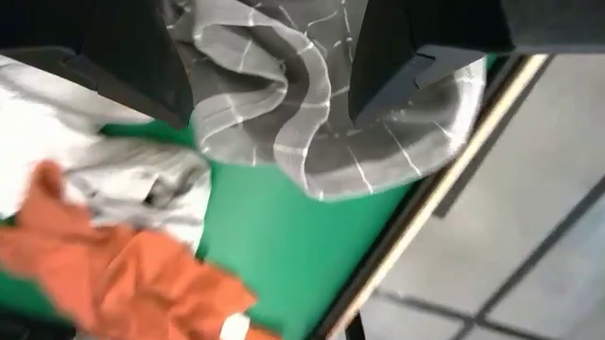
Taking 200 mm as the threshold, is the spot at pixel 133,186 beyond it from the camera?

yes

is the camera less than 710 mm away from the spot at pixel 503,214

no

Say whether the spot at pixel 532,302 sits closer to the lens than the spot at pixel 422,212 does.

no

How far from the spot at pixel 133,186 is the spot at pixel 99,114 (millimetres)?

Roughly 73 mm in a straight line.

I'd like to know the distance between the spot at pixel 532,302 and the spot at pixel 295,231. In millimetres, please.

I get 2173 mm.

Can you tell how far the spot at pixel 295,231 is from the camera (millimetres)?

The spot at pixel 295,231 sits about 387 mm away.

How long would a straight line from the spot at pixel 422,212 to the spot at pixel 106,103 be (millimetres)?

It comes to 349 mm.

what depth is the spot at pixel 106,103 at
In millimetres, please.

Around 275 mm.

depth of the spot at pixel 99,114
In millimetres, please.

282 mm from the camera.

